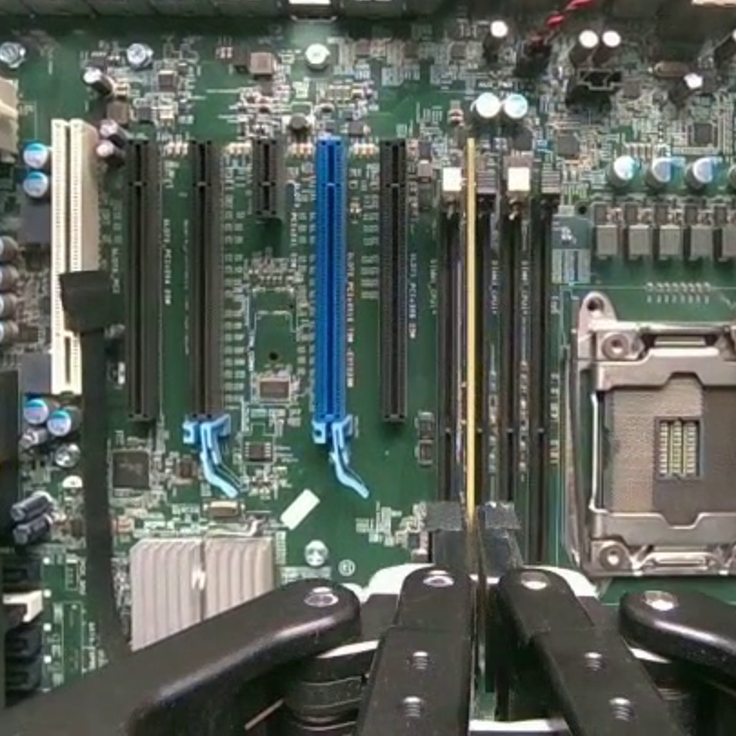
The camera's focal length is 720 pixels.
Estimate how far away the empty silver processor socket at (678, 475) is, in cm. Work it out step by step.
Actual size ~ 8.3 cm
Endpoints: (678, 326), (678, 575)
Size in the image = 575 - 326 = 249 px
Distance = focal length * actual size / size in the image = 720 * 8.3 / 249 = 24.0 cm
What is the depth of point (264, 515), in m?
0.238
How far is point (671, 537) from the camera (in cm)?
23.6
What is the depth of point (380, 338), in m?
0.235
